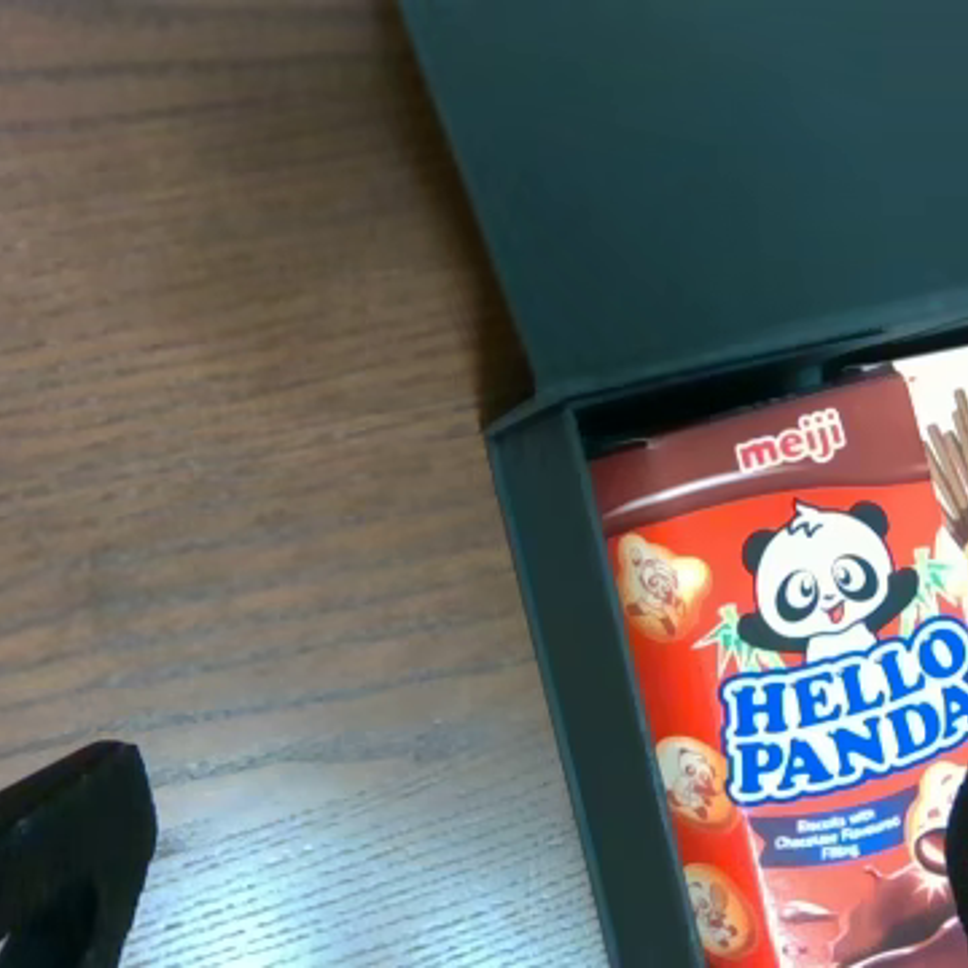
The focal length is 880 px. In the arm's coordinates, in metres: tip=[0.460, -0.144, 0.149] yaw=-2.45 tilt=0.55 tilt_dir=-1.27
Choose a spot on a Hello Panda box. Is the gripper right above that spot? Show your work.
Hello Panda box: pixel (834, 700)
Where the gripper would land: (415, 629)
Error right in the image ~ 0.078 m
Error up in the image ~ -0.006 m
Image right, in the arm's axes = (cos(yaw), sin(yaw)) = (cos(-2.45), sin(-2.45)) = (-0.770, -0.638)
Image up, in the arm's axes = (-sin(yaw), cos(yaw)) = (0.638, -0.770)
Move = error right * image right + error up * image up = 0.078 * (-0.770, -0.638) + (-0.006) * (0.638, -0.770) = (-0.064, -0.045) m
New position = tip + move = (0.460, -0.144) + (-0.064, -0.045) = (0.396, -0.189) m
Length of the move = sqrt((-0.064)**2 + (-0.045)**2) = 0.078 m
Lined up (within 0.02 m)? 0.078 >= 0.02, so no
